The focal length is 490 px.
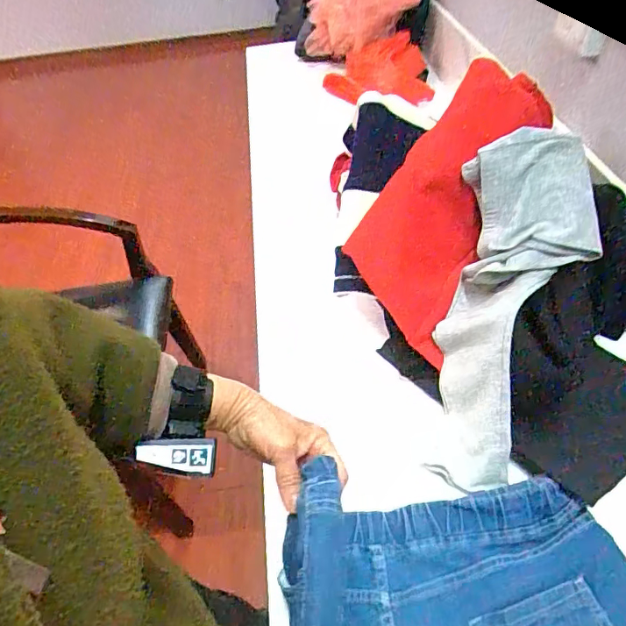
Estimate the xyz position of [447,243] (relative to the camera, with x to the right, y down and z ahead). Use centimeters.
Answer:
(15.7, -8.1, 57.6)

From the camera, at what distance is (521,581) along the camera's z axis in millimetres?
452

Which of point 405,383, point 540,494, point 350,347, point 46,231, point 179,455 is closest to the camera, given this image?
point 179,455

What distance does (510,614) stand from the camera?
43.6 centimetres

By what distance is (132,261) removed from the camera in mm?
1176

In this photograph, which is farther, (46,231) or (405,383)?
(46,231)

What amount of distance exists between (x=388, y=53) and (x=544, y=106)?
2.223 feet

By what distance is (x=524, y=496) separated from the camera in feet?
1.59

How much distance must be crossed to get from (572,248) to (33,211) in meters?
1.05

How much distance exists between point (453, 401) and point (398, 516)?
0.470 ft

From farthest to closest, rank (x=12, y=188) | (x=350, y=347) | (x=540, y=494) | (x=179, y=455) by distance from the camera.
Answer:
(x=12, y=188) → (x=350, y=347) → (x=540, y=494) → (x=179, y=455)

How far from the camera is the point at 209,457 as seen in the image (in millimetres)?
430

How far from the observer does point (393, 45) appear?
1122 millimetres

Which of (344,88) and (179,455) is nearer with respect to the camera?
(179,455)

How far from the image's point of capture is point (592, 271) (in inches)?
20.76

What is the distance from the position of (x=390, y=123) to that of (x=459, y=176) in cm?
23.1

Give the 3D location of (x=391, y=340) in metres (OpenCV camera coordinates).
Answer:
(0.101, 0.035, 0.632)

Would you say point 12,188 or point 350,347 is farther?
point 12,188

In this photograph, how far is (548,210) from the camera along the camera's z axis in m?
0.52

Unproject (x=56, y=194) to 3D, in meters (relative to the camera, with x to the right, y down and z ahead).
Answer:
(-0.474, -0.220, 0.911)

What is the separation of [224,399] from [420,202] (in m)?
0.32

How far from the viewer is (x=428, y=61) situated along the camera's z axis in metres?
1.17
